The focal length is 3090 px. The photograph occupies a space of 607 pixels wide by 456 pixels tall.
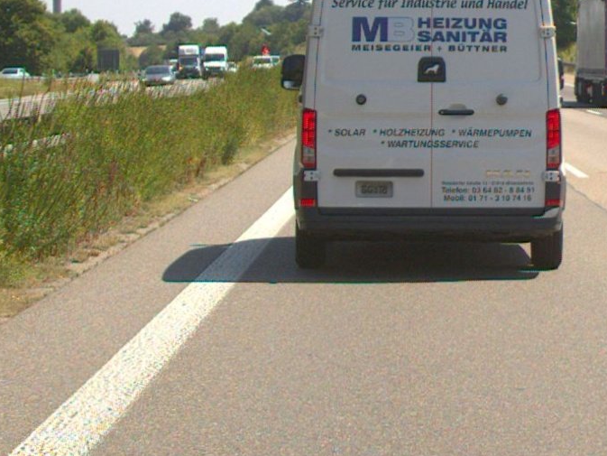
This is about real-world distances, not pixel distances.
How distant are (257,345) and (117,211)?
11.4m

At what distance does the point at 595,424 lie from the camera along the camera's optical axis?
1337 centimetres

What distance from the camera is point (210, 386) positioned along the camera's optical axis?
15.0 meters

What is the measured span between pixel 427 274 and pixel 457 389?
26.2 ft

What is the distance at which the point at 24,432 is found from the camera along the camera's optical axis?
42.8ft

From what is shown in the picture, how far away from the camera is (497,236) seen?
69.4 feet

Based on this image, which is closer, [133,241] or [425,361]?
[425,361]

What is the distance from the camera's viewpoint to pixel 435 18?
21.2 m

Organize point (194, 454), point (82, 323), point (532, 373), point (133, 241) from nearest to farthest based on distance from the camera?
1. point (194, 454)
2. point (532, 373)
3. point (82, 323)
4. point (133, 241)

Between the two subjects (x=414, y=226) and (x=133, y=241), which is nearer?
(x=414, y=226)

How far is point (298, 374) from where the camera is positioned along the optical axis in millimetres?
15531

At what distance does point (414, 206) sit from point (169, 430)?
8.20m

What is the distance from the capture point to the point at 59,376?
15.4m

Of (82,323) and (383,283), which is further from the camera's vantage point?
(383,283)

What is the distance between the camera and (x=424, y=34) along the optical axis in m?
21.2

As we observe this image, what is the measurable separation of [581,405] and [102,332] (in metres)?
4.47

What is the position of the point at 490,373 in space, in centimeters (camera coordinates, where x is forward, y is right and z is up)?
(1555, 94, -72)

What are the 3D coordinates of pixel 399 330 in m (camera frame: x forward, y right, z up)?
(18.02, 0.56, -0.59)

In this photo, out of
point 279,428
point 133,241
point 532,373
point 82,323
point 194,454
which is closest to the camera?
point 194,454

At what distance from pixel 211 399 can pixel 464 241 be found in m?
7.08

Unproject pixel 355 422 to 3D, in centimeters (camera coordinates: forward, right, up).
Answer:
(1341, 23, -83)

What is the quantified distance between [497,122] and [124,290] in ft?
9.17

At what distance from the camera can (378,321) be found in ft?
61.6
